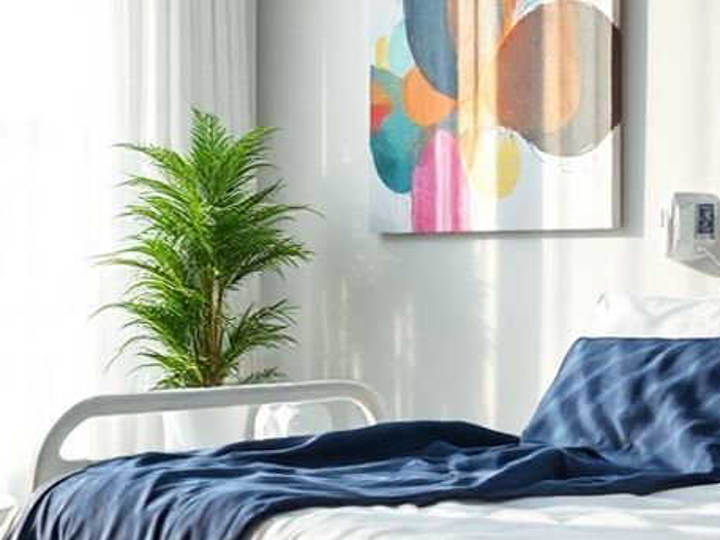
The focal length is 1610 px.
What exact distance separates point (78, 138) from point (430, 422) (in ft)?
5.45

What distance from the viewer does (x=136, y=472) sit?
9.55ft

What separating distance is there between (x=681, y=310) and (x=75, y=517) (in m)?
1.50

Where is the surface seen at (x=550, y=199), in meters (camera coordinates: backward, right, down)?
(-4.23, 0.48, -0.18)

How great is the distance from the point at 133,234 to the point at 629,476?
2087 millimetres

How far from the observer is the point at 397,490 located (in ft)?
8.90

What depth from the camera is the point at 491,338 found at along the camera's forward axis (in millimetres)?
4393

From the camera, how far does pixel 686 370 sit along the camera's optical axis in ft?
10.9

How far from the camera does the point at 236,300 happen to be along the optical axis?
495cm

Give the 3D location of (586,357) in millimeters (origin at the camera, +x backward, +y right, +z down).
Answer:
(-3559, 484, 192)

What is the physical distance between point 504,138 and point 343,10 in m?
0.77

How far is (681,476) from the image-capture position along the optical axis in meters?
3.00

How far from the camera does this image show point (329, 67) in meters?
4.87

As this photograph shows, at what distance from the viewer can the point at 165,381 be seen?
4538mm

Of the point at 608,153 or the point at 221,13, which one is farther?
the point at 221,13

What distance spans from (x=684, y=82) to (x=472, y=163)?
65 cm

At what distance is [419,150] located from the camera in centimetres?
456

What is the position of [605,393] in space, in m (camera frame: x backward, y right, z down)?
(-3.41, 0.50, 0.26)

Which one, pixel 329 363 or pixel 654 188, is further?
pixel 329 363

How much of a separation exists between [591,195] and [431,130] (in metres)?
0.58
